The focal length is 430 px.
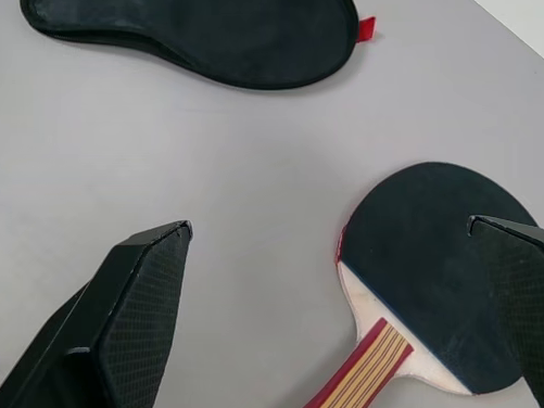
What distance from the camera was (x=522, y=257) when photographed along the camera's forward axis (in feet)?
0.27

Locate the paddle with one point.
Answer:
(430, 262)

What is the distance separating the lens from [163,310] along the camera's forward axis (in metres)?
0.09

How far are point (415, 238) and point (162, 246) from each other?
23.9 cm

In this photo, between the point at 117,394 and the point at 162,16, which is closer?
the point at 117,394

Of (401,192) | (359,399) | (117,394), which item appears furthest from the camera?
(401,192)

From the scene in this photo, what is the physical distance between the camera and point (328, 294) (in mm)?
272

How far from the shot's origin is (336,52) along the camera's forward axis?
0.35m

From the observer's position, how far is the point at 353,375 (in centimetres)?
23.4

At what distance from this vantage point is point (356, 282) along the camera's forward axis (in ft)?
0.89

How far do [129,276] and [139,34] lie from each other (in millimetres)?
291

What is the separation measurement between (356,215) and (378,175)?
0.05 metres

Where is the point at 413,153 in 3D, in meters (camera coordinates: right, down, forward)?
(0.111, -0.040, 0.333)

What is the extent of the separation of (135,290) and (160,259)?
1.3cm

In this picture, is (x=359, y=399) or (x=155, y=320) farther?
(x=359, y=399)

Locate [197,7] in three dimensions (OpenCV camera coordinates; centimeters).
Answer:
(-6.0, -15.7, 33.9)

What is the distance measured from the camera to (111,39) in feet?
1.03

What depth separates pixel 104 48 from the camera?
31.6cm
